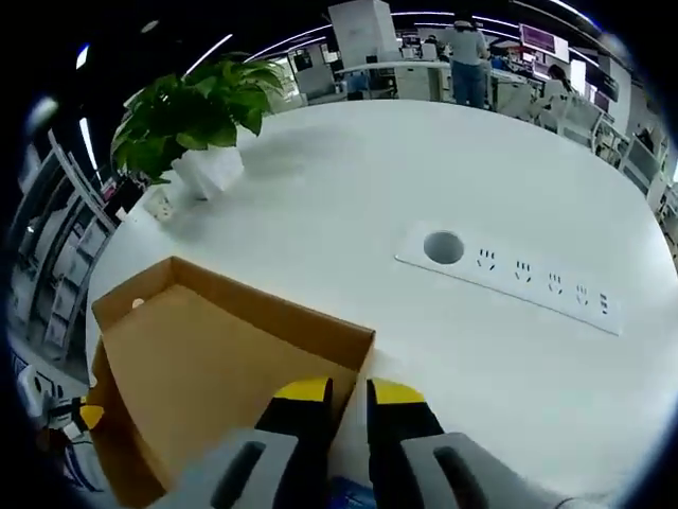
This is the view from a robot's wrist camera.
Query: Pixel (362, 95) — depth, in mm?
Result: Roughly 2660 mm.
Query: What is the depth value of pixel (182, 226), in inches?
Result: Roughly 14.8 in.
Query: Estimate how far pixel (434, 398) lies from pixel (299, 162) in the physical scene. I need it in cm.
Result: Roughly 42.0 cm.
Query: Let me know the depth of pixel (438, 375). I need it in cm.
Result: Roughly 14.7 cm.
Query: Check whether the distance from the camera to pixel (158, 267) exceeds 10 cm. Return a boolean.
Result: True
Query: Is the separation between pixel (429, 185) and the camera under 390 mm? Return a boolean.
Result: True
